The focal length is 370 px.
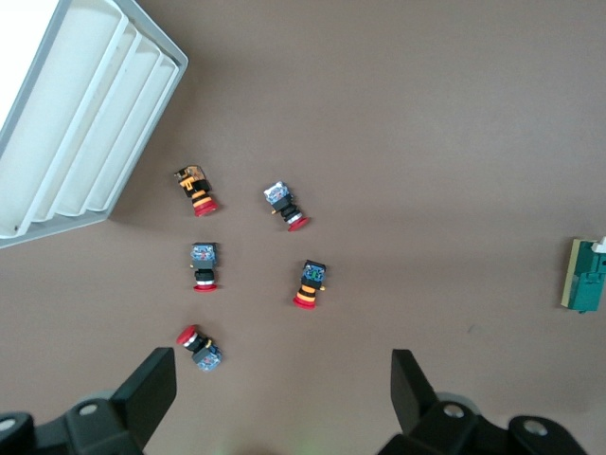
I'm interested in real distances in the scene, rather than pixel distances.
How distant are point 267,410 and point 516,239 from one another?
1.757ft

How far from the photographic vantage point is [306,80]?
1.880ft

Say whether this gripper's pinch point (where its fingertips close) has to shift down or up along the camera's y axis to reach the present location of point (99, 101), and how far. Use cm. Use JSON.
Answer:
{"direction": "up", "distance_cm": 20.7}

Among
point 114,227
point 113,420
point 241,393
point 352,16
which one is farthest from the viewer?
point 241,393

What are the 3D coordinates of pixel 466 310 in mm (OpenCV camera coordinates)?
(284, 139, 646)

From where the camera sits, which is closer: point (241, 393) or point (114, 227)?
point (114, 227)

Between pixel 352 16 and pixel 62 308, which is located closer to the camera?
pixel 352 16

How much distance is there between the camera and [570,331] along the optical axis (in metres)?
0.662

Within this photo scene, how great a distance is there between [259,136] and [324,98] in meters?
0.119

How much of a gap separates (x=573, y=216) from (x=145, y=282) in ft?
2.428

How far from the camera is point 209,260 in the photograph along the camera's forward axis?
0.590 metres

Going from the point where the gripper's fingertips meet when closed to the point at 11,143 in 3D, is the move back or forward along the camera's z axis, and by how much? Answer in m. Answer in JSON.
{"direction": "forward", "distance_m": 0.155}

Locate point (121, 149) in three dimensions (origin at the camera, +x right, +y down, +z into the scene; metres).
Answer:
(-0.263, -0.117, 0.520)

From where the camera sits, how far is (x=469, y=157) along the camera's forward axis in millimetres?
603

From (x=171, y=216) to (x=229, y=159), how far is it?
0.438ft

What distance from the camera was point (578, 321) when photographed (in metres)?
0.659

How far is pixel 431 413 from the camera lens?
0.345 ft

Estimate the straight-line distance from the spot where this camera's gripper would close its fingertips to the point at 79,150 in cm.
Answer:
38.9

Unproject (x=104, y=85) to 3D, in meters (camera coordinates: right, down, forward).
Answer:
(-0.221, -0.160, 0.399)

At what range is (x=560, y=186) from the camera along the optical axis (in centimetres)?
61.7

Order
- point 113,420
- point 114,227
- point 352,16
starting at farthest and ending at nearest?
1. point 114,227
2. point 352,16
3. point 113,420

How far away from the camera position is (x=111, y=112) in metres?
0.443

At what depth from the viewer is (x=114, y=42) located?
0.363 m

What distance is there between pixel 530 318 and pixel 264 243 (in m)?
0.494

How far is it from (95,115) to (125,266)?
28.3 cm

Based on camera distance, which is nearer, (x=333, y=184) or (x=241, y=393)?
(x=333, y=184)

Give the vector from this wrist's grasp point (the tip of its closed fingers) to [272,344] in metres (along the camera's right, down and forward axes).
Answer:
(-0.049, 0.136, 0.479)
